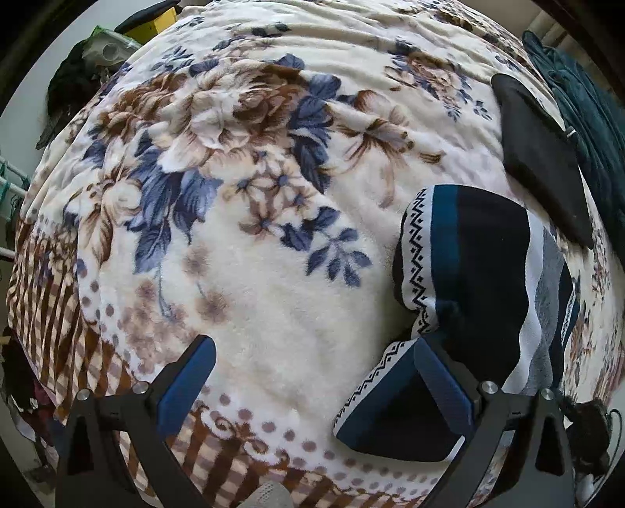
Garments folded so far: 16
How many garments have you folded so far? I have folded 16 garments so far.
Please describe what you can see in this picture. Two dark gripper fingers with blue pads reach over a cream blanket with brown and blue flowers, where a black, teal, grey and white patterned cloth and a flat black item are lying.
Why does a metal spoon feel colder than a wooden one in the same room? Metal conducts heat away from your hand faster than wood does, so it feels colder even at the same temperature.
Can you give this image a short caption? Robot gripper above a flowery bedspread
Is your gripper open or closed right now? It's open
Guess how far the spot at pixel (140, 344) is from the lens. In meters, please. 0.159 metres
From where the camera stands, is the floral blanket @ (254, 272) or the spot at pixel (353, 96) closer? The floral blanket @ (254, 272)
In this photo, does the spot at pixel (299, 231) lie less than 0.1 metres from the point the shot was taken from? No
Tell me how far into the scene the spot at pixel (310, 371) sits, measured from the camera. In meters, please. 0.169 metres
